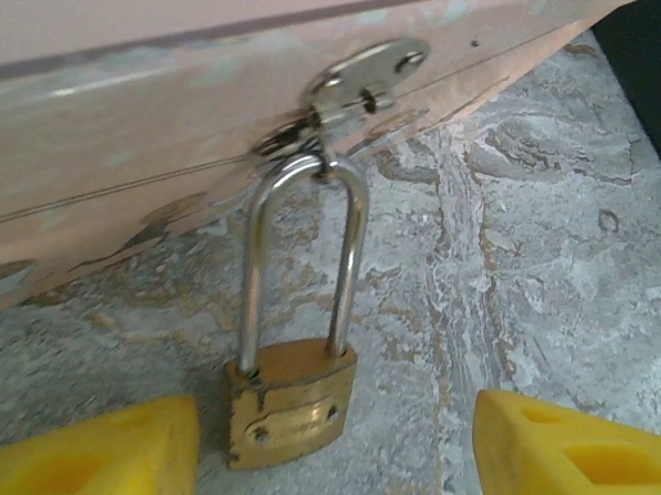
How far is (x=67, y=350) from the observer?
0.115 metres

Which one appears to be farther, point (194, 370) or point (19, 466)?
point (194, 370)

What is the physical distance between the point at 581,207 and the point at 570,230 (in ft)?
0.052

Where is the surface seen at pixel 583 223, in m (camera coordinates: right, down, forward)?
(0.112, -0.011, 0.224)

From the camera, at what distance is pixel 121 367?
0.394ft

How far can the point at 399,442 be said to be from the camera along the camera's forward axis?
151mm

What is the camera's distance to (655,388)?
0.702ft

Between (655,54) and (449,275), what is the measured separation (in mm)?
157

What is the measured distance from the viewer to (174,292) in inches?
5.14

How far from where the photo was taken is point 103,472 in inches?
2.58

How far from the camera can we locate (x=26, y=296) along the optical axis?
0.109 meters

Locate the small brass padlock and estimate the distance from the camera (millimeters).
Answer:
[291, 400], 113 millimeters

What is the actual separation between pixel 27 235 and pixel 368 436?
108mm

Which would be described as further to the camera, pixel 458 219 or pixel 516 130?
pixel 516 130

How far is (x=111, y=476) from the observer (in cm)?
6.4

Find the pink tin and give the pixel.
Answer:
(140, 115)

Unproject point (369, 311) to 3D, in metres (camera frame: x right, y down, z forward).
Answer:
(0.012, 0.020, 0.159)

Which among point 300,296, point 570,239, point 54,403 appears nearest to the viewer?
point 54,403

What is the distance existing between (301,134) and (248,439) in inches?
2.70
